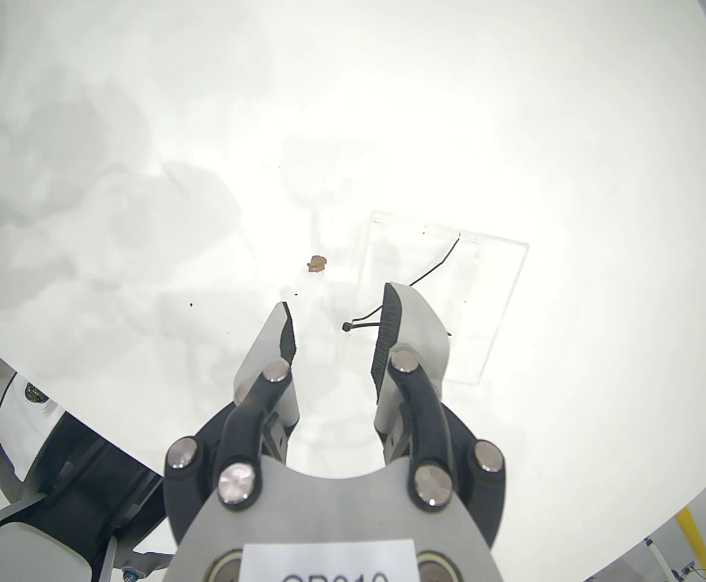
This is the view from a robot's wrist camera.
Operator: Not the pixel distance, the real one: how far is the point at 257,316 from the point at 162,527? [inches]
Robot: 29.0 inches
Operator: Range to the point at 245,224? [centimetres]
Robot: 18.7 centimetres
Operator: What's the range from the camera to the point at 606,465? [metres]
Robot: 0.253 metres
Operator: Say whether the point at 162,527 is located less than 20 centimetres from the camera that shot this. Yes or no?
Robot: no
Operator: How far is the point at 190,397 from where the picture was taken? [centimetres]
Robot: 21.8 centimetres
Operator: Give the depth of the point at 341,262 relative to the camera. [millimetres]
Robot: 197 millimetres
